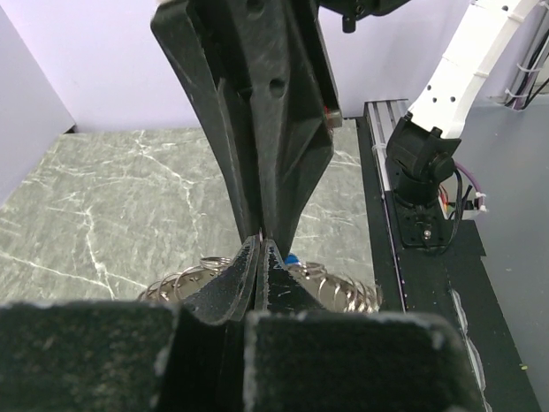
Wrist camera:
Query: Which is more close to camera, the point at (509,209) or the point at (545,291)?
(A) the point at (545,291) (B) the point at (509,209)
Result: (A)
Query: Which is more close to camera, the point at (500,363) or the point at (416,230)?
(A) the point at (416,230) (B) the point at (500,363)
Result: (B)
Query: Which is more close to camera, the point at (501,59) or the point at (503,342)?
(A) the point at (503,342) (B) the point at (501,59)
Result: (A)
Query: Depth to the point at (464,187), please.
(A) 96.2 centimeters (B) 33.6 centimeters (C) 56.9 centimeters (D) 162.7 centimeters
Result: (C)
